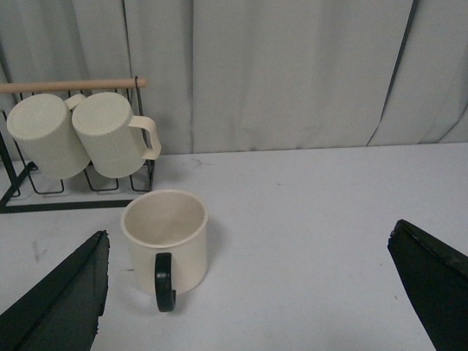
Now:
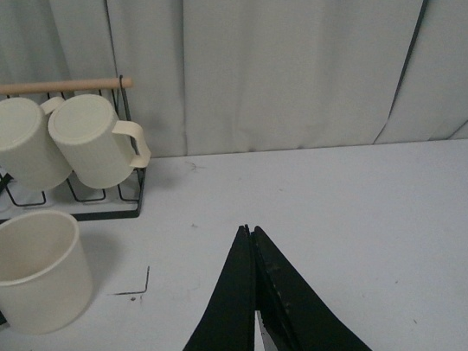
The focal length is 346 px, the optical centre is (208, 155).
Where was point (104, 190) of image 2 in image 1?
[117, 180]
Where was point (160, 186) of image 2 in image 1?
[168, 179]
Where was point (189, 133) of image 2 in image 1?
[195, 132]
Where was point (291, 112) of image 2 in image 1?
[289, 114]
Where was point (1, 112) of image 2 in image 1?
[30, 106]
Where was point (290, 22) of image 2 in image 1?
[289, 31]
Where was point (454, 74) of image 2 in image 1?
[440, 82]
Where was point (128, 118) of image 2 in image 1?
[141, 115]
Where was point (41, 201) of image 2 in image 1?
[59, 189]
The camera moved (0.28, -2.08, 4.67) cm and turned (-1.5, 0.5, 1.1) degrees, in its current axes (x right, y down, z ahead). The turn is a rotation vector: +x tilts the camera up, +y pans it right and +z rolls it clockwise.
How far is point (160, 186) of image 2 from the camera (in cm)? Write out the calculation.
In image 1: (168, 179)
Lens distortion: small
Corrected for the turn = (168, 179) rotated by (1.5, -0.5, -1.1) degrees = (165, 171)
Parallax in y = 171 - 186 = -15 px
Pixels from centre = 171 - 155 = 16 px
Depth = (focal length * move down - pixels from centre * move ahead) / parallax = (346 * (-2.08) - 16 * 4.67) / (-15) = (-719.68 - 74.72) / (-15) = -794.4 / (-15) = 53.0 cm
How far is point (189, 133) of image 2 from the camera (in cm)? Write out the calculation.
In image 1: (195, 132)
Lens distortion: small
Corrected for the turn = (195, 132) rotated by (1.5, -0.5, -1.1) degrees = (191, 123)
Parallax in y = 123 - 133 = -10 px
Pixels from centre = 123 - 155 = -32 px
Depth = (focal length * move down - pixels from centre * move ahead) / parallax = (346 * (-2.08) - (-32) * 4.67) / (-10) = (-719.68 - (-149.44)) / (-10) = -570.24 / (-10) = 57.0 cm
